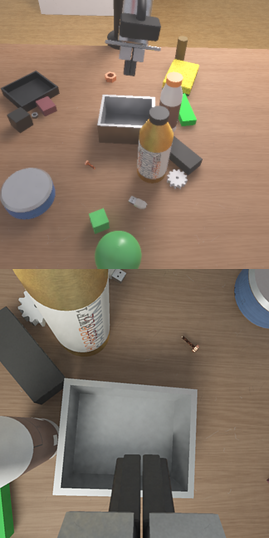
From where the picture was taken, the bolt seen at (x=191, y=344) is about 0.233 metres away.
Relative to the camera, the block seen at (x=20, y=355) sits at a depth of 0.196 metres.
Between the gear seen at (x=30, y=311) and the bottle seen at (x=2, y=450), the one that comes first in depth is the bottle.
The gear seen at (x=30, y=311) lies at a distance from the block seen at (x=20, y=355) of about 0.053 metres.
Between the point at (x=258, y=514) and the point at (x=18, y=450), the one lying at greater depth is the point at (x=258, y=514).
